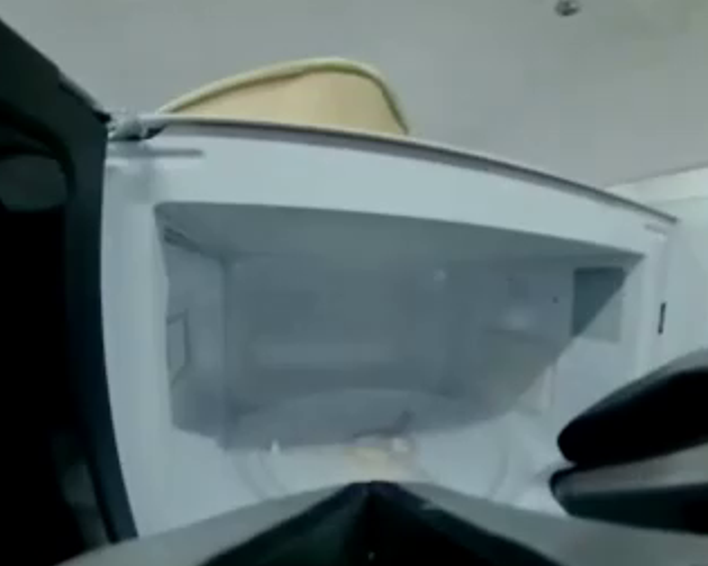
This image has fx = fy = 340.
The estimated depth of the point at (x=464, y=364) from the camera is 382mm.
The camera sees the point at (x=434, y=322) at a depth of 423mm.
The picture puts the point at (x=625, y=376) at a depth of 198mm.
